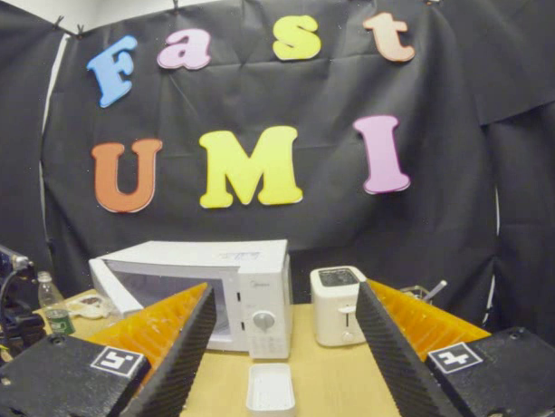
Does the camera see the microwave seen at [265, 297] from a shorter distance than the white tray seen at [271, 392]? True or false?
False.
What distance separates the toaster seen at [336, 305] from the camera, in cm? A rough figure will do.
58 centimeters from the camera.
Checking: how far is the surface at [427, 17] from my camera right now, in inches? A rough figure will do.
It's roughly 35 inches from the lens.
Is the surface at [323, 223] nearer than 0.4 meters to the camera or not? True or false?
False.
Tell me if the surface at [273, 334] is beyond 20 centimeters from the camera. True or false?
True.
